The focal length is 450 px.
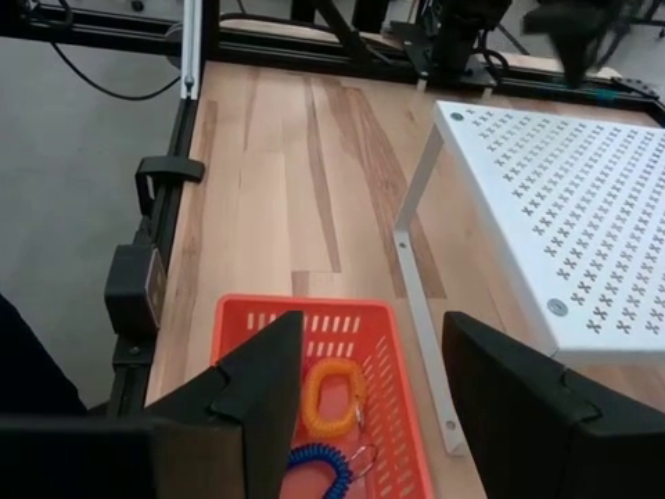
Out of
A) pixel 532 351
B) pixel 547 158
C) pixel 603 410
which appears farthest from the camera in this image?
pixel 547 158

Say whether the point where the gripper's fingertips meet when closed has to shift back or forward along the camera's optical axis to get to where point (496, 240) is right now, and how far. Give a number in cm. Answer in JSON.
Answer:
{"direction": "forward", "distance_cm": 13.8}

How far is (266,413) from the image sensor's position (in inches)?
2.80

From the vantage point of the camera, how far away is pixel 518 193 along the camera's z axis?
0.273 metres

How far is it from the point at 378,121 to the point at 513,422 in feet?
1.776

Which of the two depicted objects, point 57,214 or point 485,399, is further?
point 57,214

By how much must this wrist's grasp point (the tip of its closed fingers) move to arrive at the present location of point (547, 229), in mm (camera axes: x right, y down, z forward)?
(111, -30, 144)

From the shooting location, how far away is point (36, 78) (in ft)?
6.770

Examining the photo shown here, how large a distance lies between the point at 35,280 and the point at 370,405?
4.442 ft

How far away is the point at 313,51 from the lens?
665 mm

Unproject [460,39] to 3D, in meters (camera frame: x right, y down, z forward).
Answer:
(0.183, -0.300, 0.645)

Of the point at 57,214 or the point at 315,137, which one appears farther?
the point at 57,214

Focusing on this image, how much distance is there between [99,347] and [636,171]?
1255 millimetres

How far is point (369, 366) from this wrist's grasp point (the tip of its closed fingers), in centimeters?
20.2

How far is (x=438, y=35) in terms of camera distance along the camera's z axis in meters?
0.659

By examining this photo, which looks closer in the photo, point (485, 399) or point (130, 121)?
point (485, 399)

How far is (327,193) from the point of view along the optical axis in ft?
1.506

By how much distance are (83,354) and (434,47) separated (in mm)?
1112

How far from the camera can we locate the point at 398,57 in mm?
689

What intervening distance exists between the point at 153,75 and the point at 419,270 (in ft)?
7.493

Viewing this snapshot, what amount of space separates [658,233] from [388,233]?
21.7 centimetres

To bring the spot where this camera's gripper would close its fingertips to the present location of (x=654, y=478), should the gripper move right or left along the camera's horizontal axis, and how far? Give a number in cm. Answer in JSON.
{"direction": "right", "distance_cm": 2.2}

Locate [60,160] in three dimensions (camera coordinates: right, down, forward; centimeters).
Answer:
(-103.2, -33.9, 169.8)

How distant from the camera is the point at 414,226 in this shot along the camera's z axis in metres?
0.449

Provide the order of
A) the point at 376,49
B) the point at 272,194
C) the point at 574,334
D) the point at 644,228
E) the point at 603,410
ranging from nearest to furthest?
the point at 603,410, the point at 574,334, the point at 644,228, the point at 272,194, the point at 376,49

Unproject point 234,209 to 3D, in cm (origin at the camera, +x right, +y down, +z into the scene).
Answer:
(-9.1, -3.7, 42.0)

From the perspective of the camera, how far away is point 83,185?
1.623 meters
